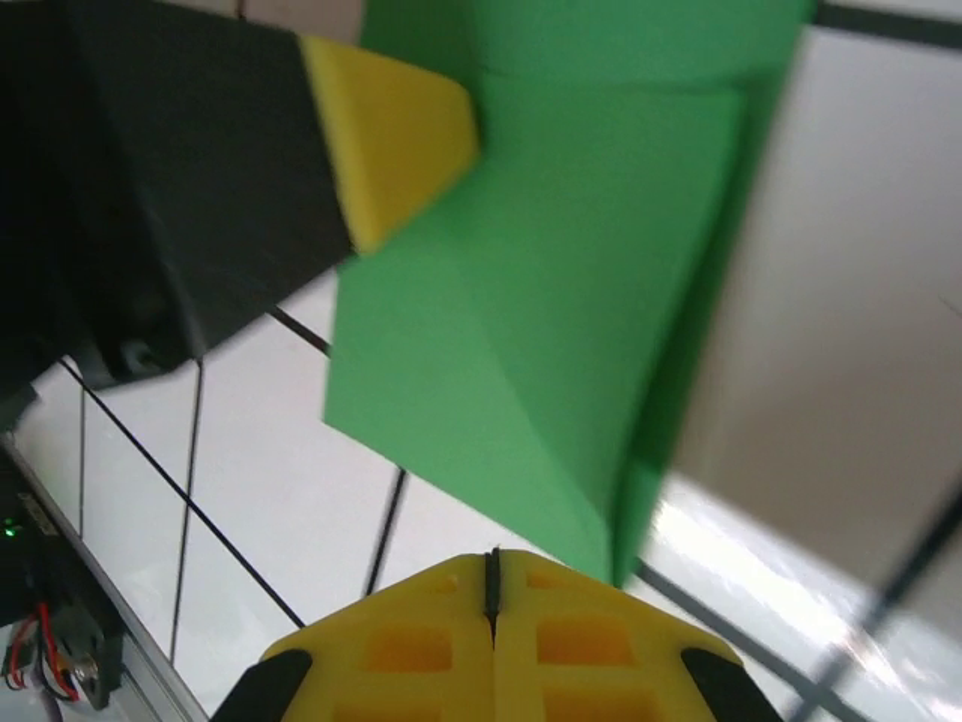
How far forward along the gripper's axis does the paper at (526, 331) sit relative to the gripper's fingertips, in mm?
The paper at (526, 331): 50 mm.
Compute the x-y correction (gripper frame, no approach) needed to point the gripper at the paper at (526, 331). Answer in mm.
Go 8 mm right and 22 mm up.
